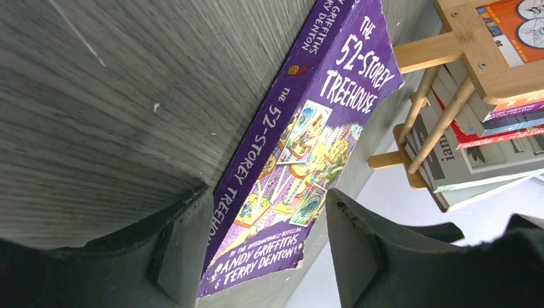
Operator: pointing line of jaws within 3 cm of the purple book at x=339, y=75
Answer yes or no.
Robot: no
Operator: remaining fingertip advance to the purple book at x=339, y=75?
Robot: approximately 5.2 cm
